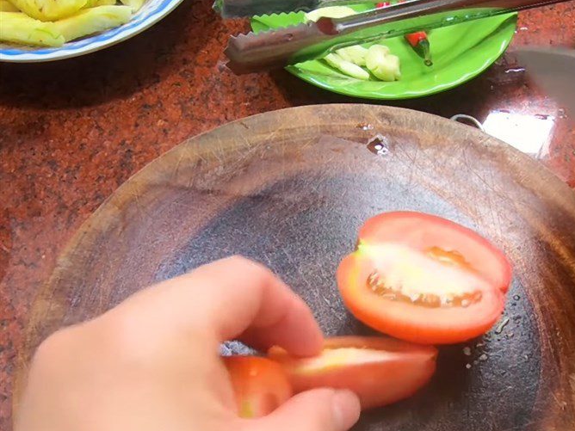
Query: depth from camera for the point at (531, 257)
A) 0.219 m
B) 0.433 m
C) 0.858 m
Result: B) 0.433 m
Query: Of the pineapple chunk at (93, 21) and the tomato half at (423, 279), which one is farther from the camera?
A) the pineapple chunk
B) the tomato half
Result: A) the pineapple chunk
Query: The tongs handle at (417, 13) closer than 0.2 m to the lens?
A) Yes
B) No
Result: B) No
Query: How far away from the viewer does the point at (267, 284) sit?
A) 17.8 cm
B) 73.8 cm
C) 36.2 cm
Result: C) 36.2 cm
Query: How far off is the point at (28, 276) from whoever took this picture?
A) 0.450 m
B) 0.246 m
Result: A) 0.450 m
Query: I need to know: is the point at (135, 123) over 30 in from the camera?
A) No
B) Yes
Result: A) No
